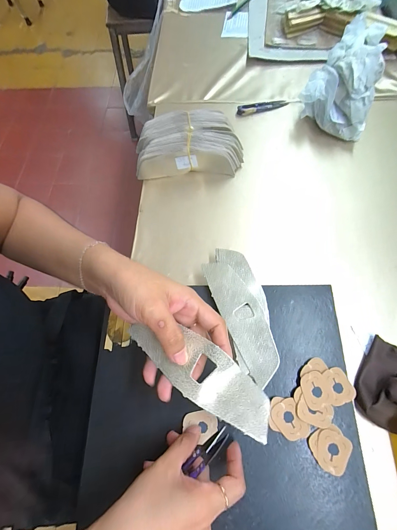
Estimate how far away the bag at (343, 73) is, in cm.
43.5
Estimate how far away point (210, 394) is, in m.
0.213
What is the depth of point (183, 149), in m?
0.404
